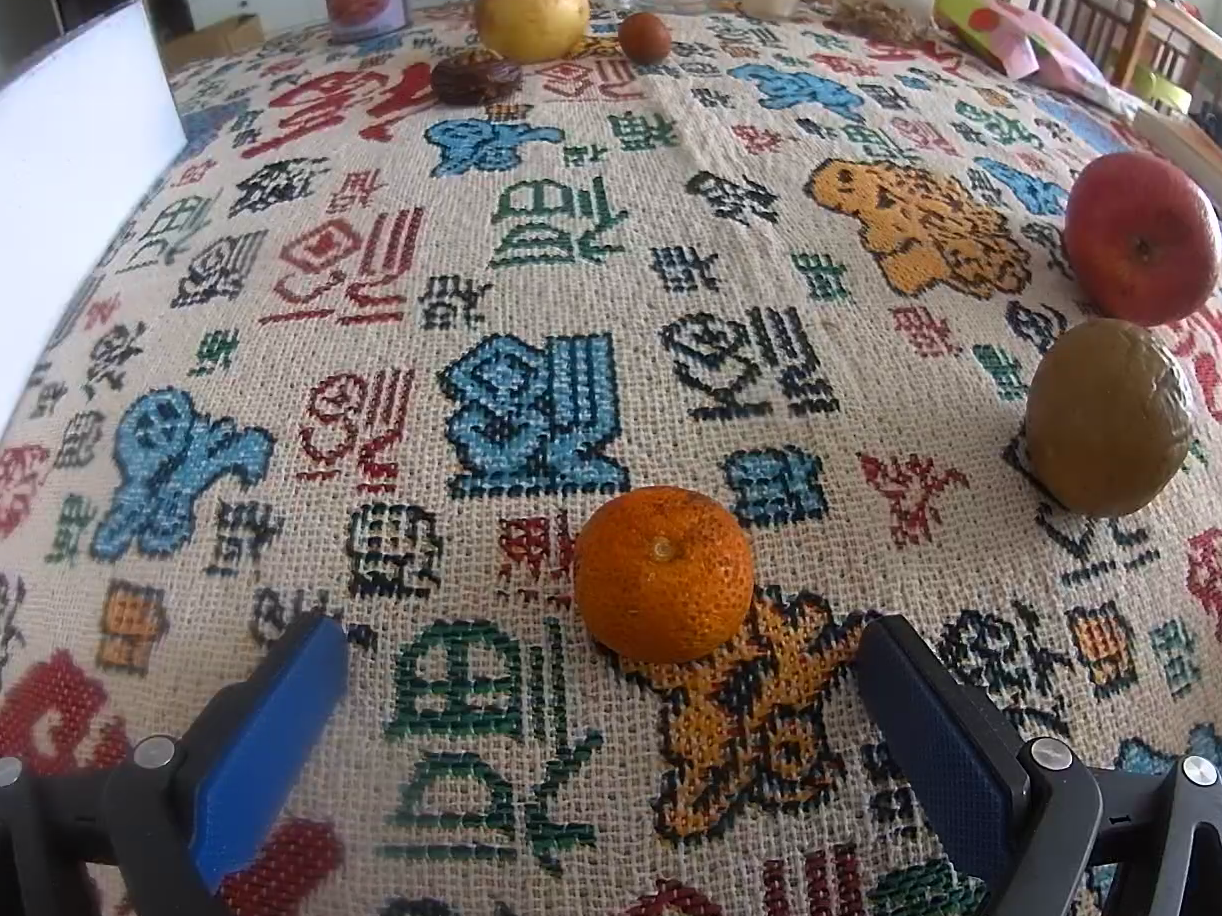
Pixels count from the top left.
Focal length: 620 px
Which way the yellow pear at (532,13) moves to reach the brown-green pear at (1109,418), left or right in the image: right.
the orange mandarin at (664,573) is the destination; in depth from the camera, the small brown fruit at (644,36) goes closer
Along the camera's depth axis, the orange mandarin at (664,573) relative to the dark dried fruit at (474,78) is closer.
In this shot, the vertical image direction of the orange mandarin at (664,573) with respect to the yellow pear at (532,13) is down.
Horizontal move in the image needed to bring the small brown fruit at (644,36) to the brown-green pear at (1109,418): right.
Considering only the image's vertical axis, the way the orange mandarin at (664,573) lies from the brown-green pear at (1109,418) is down.
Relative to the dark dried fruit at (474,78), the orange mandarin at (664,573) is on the right in the image.
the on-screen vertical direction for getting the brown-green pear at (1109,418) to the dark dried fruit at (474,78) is up
